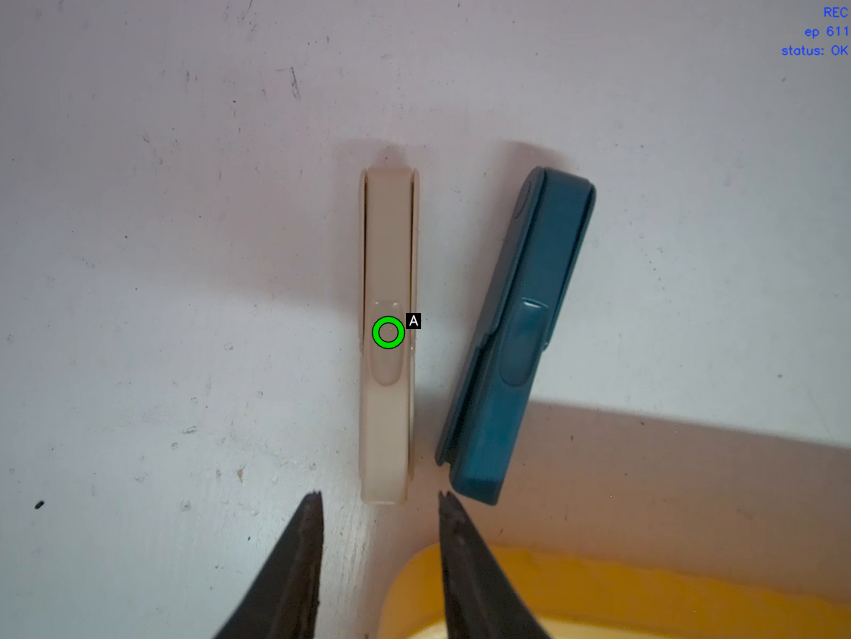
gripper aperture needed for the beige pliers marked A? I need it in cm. About 2.3 cm
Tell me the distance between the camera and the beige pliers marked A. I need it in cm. About 15.5 cm
